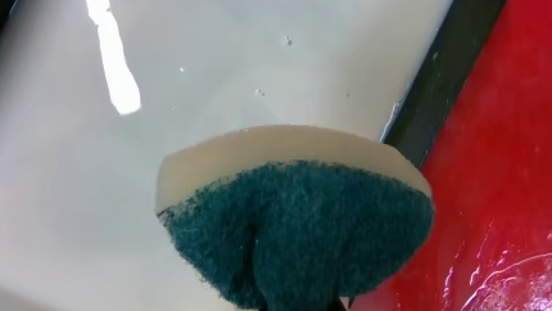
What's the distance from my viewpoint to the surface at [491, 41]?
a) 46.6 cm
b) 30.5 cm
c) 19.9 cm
c) 19.9 cm
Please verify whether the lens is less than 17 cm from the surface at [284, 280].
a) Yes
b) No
a) Yes
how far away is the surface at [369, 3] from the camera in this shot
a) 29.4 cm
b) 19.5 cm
b) 19.5 cm
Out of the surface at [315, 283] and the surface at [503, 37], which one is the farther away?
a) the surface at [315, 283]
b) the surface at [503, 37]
b) the surface at [503, 37]
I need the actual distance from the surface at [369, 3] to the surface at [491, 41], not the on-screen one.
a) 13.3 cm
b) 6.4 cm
b) 6.4 cm
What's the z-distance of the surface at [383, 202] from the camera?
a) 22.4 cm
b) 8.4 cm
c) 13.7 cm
b) 8.4 cm
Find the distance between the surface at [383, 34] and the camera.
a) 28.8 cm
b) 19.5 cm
b) 19.5 cm
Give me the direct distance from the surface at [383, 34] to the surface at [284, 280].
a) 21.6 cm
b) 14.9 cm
b) 14.9 cm
